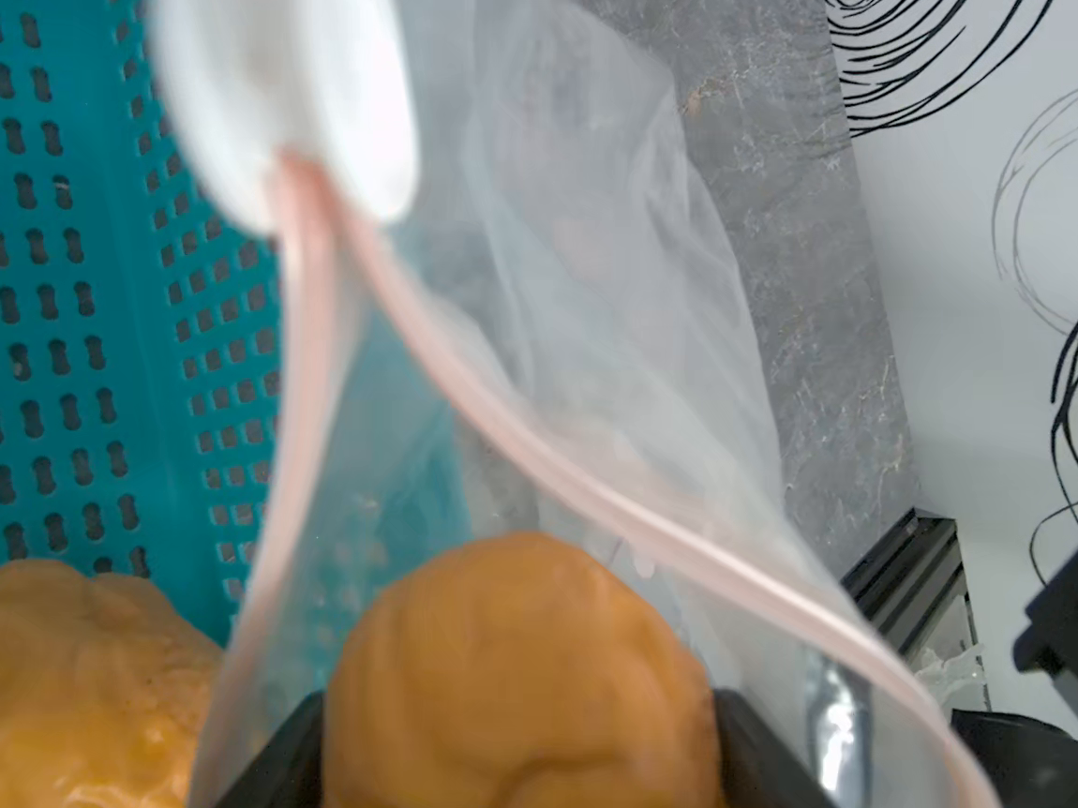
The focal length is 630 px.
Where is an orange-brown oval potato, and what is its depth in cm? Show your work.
Pixel: (519, 724)
Edge pixels: (325, 729), (714, 729)
Apparent size = 714 - 325 = 389 px
Real size ≈ 4.9 cm
Distance = focal length * real size / apparent size = 630 * 4.9 / 389 = 7.9 cm
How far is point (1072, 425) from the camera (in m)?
0.547
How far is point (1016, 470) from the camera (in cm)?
58.2
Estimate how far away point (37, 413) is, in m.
0.178
